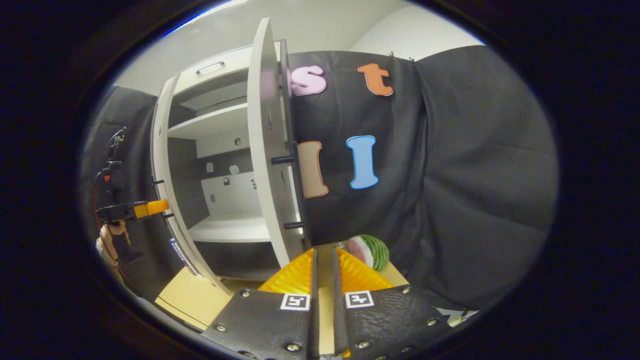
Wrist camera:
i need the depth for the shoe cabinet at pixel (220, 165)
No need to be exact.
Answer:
around 593 millimeters
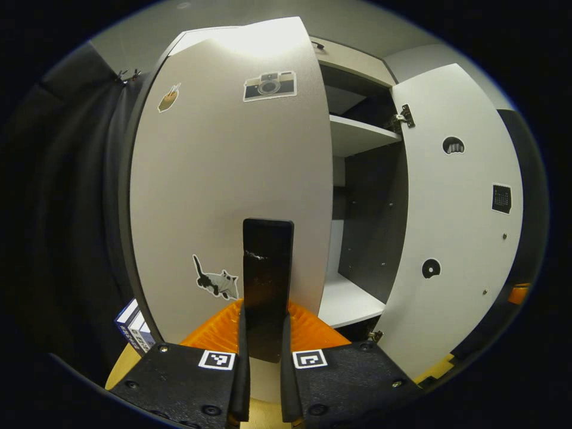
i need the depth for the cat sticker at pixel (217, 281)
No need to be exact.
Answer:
around 142 millimeters
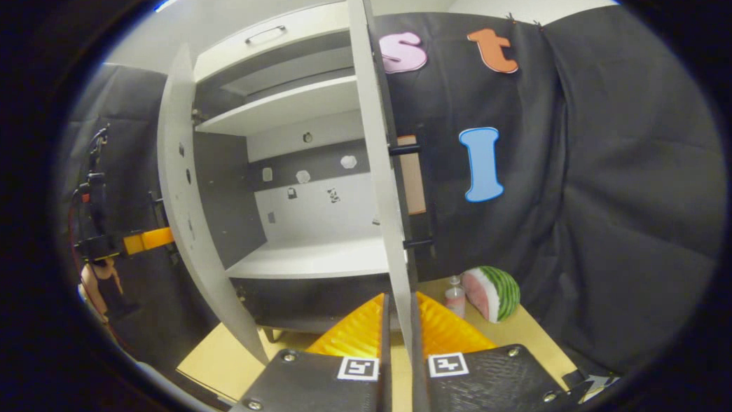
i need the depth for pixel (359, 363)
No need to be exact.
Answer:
around 66 millimeters
